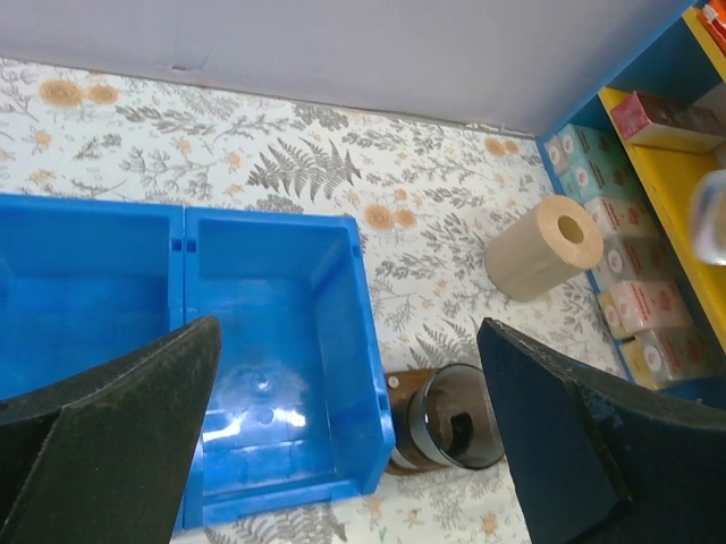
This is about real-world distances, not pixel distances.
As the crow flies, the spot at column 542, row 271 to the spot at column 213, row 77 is 0.48 m.
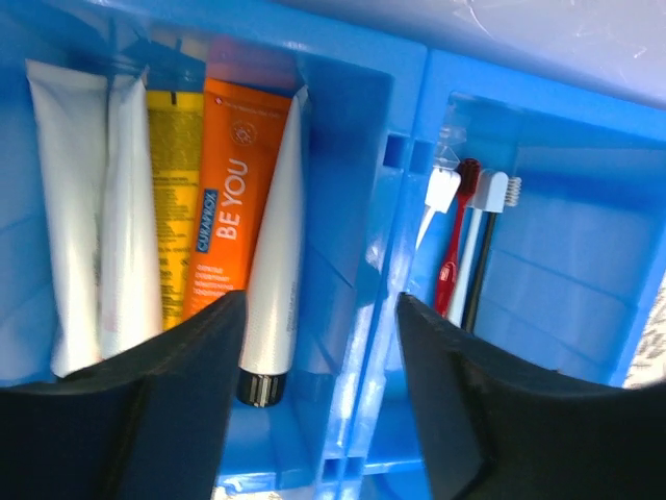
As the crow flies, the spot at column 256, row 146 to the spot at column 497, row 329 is 0.20 m.
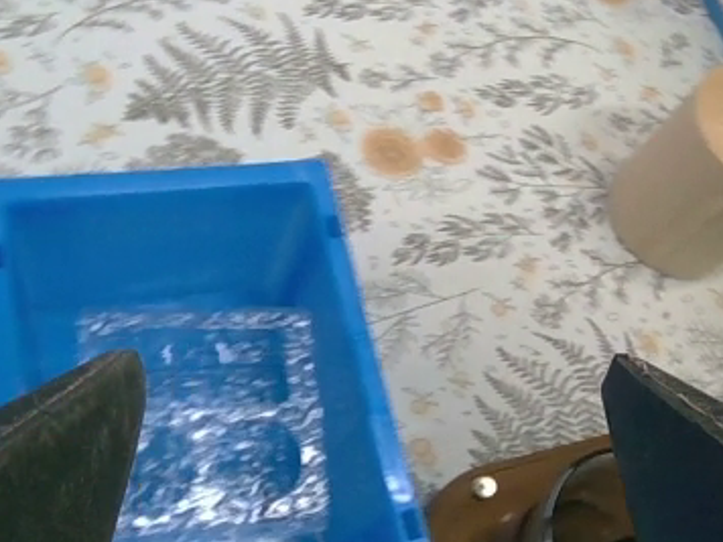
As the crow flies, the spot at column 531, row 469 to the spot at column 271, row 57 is 0.32 m.
